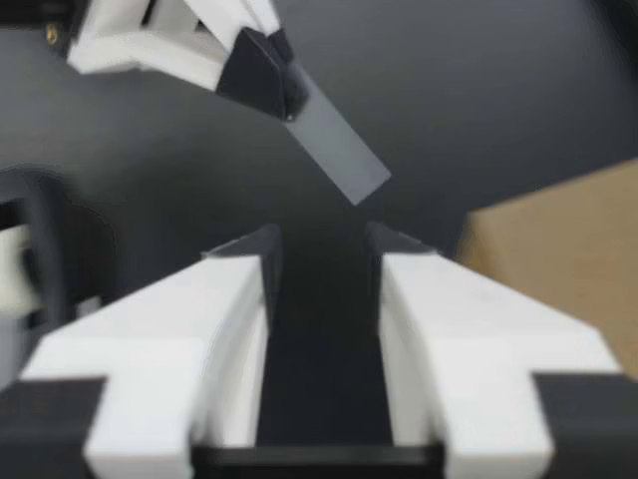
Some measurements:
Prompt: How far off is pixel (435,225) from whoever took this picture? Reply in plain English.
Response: The scene depth at pixel (435,225) is 16.3 in.

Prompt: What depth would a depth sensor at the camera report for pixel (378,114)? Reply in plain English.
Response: From the lens, pixel (378,114) is about 17.7 in away.

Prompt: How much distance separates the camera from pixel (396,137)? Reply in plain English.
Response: The picture puts pixel (396,137) at a depth of 17.4 in.

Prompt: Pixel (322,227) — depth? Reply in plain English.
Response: The range from the camera to pixel (322,227) is 16.6 in.

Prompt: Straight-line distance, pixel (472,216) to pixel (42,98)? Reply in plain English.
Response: A straight line from pixel (472,216) to pixel (42,98) would be 13.0 in long.

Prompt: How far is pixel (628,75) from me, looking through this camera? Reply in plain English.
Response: In this image, the depth of pixel (628,75) is roughly 17.4 in.

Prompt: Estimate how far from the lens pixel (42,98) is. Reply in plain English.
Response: Measured from the camera, pixel (42,98) is 19.0 in away.

